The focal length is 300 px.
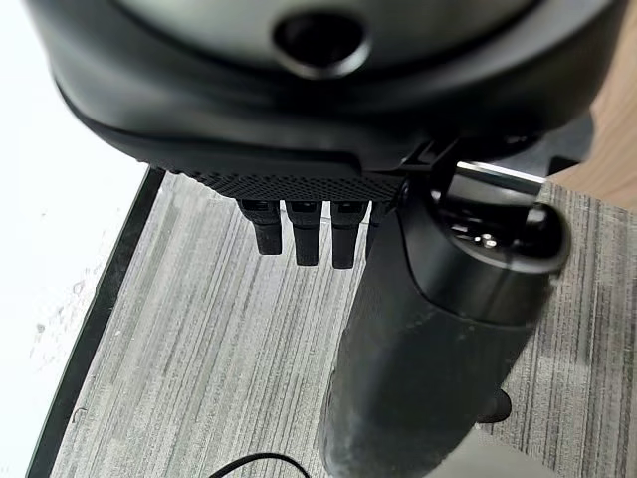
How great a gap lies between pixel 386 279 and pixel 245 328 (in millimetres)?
608

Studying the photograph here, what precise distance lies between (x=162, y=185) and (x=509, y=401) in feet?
2.803

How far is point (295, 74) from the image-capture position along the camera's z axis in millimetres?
48

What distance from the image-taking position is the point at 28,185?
52.2 centimetres

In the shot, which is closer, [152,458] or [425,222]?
[425,222]

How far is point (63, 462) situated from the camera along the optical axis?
60.5 centimetres

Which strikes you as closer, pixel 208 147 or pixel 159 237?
pixel 208 147

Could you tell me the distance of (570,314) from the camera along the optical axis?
523mm

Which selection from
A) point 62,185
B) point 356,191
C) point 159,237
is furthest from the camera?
point 159,237

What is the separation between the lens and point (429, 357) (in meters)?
0.062

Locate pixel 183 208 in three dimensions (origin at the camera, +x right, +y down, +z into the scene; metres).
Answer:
(-0.357, -0.099, 0.723)

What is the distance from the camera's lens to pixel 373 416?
0.245ft

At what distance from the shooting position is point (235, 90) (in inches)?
1.95

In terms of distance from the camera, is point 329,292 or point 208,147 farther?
point 329,292

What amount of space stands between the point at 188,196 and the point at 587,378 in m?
0.864

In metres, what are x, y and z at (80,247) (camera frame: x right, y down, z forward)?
(-0.514, -0.005, 0.615)

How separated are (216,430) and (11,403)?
14.80 inches

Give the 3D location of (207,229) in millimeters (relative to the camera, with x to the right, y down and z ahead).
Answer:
(-290, -47, 697)

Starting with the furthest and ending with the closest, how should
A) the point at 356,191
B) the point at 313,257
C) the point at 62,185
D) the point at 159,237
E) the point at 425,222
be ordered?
the point at 159,237
the point at 62,185
the point at 313,257
the point at 356,191
the point at 425,222

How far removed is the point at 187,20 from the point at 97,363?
825 mm

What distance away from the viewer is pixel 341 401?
8.4cm

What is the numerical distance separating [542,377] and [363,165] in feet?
1.974

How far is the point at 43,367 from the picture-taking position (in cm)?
58.7
